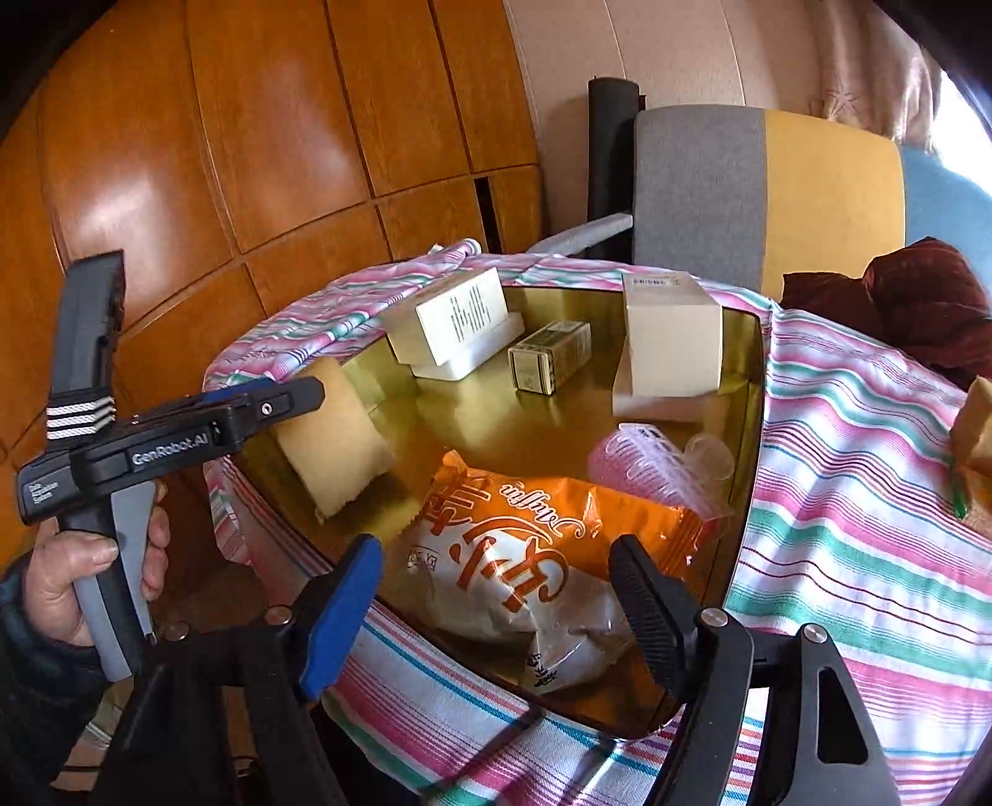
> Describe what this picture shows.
Hand-held grippers are positioned around a gold tray holding several boxes, an orange-and-white food packet and a pink plastic item, on a striped cloth in a room with wooden panels and a multicoloured seat.
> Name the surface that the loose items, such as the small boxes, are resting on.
a shiny gold-coloured tray
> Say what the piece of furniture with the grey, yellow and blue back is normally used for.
sitting on
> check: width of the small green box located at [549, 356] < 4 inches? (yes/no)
Yes.
